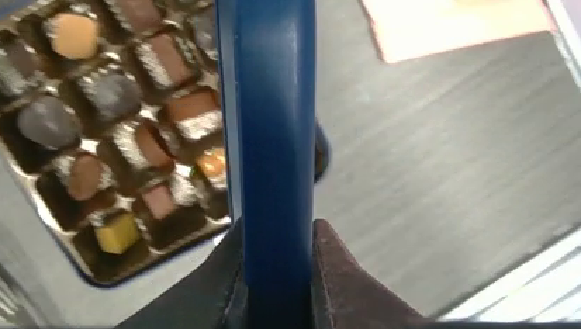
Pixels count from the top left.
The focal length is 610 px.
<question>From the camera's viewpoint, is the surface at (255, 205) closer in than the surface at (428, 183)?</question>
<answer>Yes.</answer>
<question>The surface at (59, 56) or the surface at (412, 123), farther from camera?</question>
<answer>Checking the surface at (59, 56) against the surface at (412, 123), the farther from the camera turns out to be the surface at (412, 123).</answer>
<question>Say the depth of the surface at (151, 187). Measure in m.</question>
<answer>In camera coordinates, the surface at (151, 187) has a depth of 0.399 m.</answer>
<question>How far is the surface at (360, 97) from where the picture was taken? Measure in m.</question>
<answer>Looking through the camera, the surface at (360, 97) is about 0.445 m away.</answer>
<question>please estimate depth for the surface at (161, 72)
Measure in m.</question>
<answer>The z-distance from the camera to the surface at (161, 72) is 0.400 m.</answer>
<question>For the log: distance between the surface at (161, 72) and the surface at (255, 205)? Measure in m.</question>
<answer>The real-world distance between the surface at (161, 72) and the surface at (255, 205) is approximately 0.323 m.</answer>
